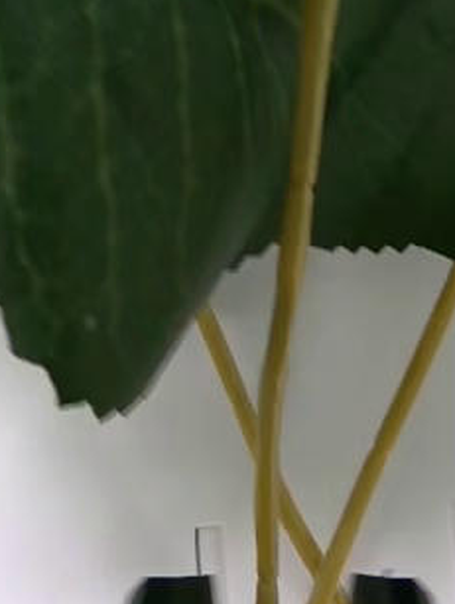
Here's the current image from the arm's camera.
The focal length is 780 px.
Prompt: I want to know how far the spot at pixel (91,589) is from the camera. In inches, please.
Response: Approx. 5.8 in.

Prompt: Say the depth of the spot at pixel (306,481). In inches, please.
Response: Approx. 5.9 in.

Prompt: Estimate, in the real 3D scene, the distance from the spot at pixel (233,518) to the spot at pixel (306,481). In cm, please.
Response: Approx. 1.5 cm.

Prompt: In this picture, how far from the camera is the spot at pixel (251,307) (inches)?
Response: Approx. 6.0 in.

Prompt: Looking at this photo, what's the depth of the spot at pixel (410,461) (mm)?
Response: Approx. 149 mm.

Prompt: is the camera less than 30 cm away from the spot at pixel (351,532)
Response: Yes.

